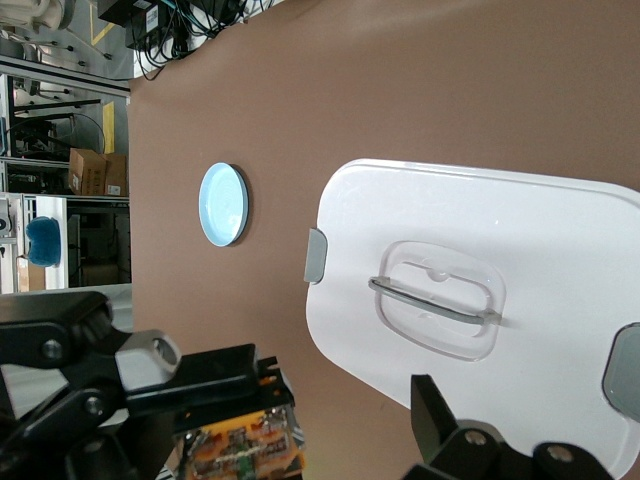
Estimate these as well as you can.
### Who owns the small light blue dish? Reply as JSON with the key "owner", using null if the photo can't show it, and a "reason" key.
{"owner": null, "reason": "The photo does not show who owns the dish."}

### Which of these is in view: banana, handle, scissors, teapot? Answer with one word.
Handle

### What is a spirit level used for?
It is used to check whether a surface is perfectly horizontal or vertical.

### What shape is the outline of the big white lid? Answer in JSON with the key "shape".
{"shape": "rectangle with rounded corners"}

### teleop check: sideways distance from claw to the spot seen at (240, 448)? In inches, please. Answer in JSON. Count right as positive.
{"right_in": -0.6}

